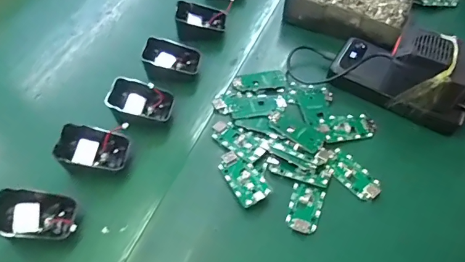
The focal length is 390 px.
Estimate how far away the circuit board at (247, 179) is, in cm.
39.1
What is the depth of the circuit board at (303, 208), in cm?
38.0
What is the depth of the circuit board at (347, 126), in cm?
43.6
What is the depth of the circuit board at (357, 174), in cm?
40.5
